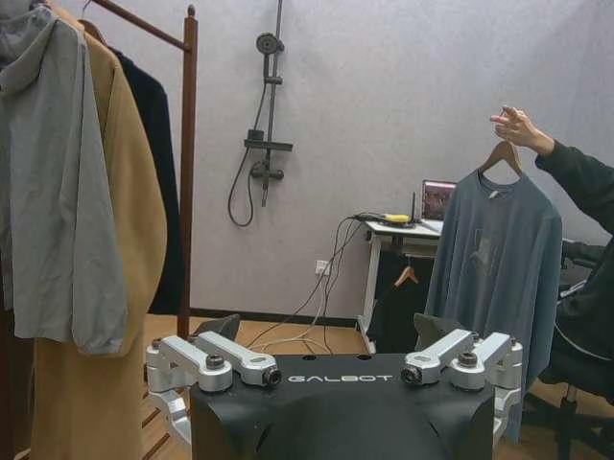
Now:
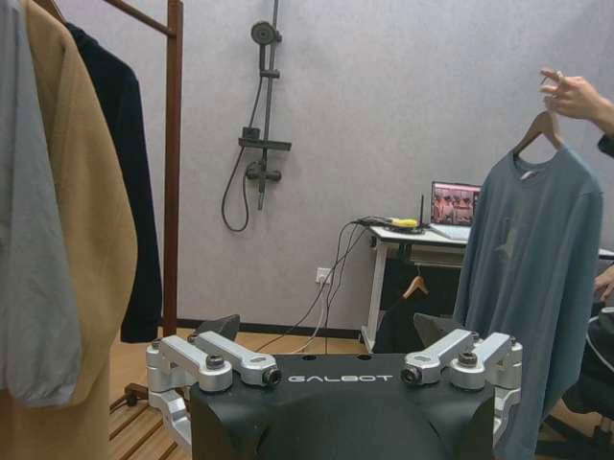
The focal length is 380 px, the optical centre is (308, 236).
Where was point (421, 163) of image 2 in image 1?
[414, 163]
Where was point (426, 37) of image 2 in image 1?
[418, 46]
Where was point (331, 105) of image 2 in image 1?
[330, 109]
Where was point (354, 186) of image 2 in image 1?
[351, 184]
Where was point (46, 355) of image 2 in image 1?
[101, 312]
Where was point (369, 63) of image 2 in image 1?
[365, 70]
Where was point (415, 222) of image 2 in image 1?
[407, 218]
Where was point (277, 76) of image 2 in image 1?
[280, 82]
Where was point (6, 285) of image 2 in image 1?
[69, 258]
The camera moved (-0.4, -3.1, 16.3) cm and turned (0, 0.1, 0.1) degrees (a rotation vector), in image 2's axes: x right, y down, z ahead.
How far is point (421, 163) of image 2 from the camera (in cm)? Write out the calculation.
Match in image 1: (414, 163)
Lens distortion: small
Without the rotation = (414, 163) rotated by (0, -0.1, -0.1) degrees = (413, 163)
Shift in x = 413 - 421 = -8 px, too small to triangulate
Depth ≈ 215.2 cm
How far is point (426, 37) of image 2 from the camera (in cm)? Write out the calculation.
Match in image 1: (418, 46)
Lens distortion: small
Without the rotation = (418, 46) rotated by (0, -0.1, -0.1) degrees = (417, 46)
Shift in x = 417 - 426 = -9 px, too small to triangulate
Depth ≈ 202.5 cm
